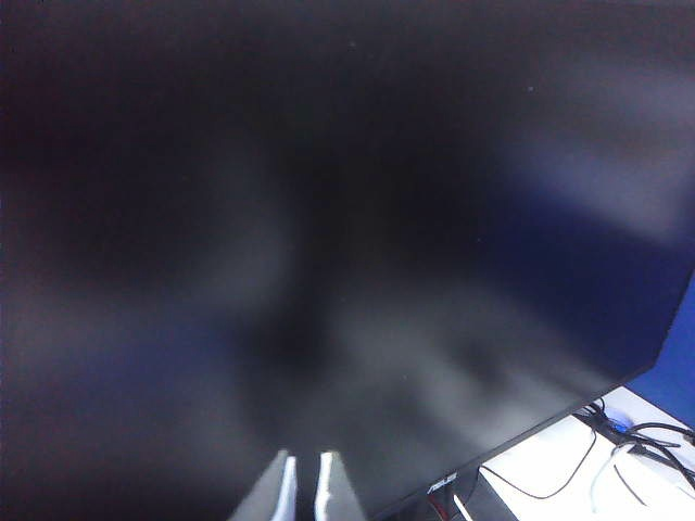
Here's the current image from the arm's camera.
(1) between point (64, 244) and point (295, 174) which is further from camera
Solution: Point (295, 174).
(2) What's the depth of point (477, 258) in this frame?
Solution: 10.9 in.
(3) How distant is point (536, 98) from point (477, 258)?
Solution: 3.5 in.
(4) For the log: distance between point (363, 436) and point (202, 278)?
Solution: 6.4 in.
